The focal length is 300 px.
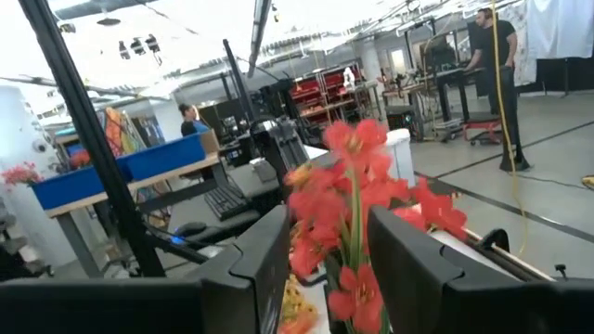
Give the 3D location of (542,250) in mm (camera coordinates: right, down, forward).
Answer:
(1472, 490, 1808)

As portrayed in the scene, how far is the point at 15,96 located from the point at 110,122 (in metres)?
1.195

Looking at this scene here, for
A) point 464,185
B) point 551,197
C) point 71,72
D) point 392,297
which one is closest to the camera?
point 392,297

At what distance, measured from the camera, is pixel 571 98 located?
178.26 inches

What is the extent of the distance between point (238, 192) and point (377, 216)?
4.141 ft

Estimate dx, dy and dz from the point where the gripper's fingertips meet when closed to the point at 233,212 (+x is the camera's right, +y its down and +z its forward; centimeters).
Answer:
(-26.7, 14.6, 103.5)

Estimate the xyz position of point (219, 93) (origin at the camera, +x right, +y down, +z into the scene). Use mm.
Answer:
(-1308, -1229, 4822)

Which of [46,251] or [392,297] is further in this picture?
[46,251]

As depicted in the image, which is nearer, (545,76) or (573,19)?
(573,19)

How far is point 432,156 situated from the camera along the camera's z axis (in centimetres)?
400.2

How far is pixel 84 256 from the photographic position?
7.389 ft

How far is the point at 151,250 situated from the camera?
0.686m

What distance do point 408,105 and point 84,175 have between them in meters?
4.401

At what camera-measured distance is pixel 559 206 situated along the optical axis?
7.120ft

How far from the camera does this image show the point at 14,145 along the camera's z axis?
3.410m

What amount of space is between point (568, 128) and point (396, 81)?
236.9cm

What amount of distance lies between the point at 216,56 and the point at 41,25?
4.436 m

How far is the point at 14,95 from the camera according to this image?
3602mm

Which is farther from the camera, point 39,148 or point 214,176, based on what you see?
point 39,148

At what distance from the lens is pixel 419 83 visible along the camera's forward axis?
182.49 inches

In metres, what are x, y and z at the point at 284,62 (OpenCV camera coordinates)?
(-0.271, -1.770, 4.958)

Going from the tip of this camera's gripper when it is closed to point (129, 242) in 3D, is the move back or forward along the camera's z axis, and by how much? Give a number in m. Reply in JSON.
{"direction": "forward", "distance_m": 0.561}

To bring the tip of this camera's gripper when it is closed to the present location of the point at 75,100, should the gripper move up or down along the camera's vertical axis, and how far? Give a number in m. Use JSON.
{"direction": "up", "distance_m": 0.159}

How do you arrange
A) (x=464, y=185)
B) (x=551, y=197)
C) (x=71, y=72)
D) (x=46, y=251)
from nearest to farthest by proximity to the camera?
(x=71, y=72), (x=551, y=197), (x=464, y=185), (x=46, y=251)

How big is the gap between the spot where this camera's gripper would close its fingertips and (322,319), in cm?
57.1

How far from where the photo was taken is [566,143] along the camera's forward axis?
10.167 feet

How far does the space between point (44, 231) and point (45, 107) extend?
63.64 inches
